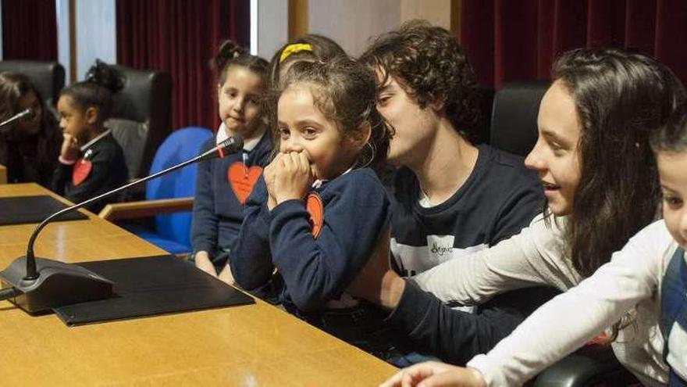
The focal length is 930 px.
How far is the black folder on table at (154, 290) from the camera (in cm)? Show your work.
Edges: (57, 316), (248, 295)
True size ≈ 34.1 cm
Size in the image = √((248 − 57)² + (316 − 295)²) = 192 px
Distance from the camera = focal length × true size ÷ size in the image = 930 × 34.1 ÷ 192 = 165.2 cm
